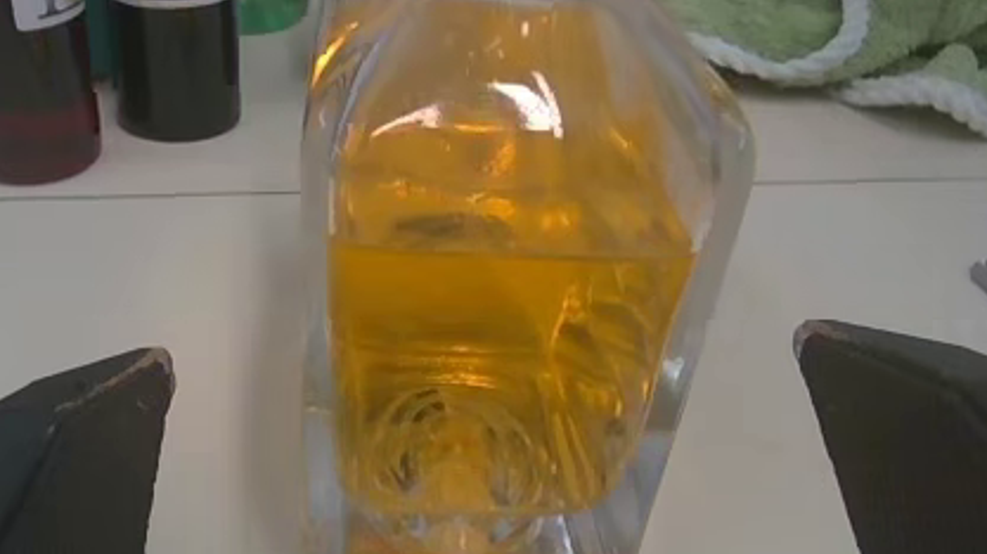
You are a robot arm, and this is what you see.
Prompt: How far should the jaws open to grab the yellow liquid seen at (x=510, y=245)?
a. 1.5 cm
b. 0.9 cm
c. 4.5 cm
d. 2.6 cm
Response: c. 4.5 cm

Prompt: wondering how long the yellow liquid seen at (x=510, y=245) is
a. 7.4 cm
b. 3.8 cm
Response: a. 7.4 cm

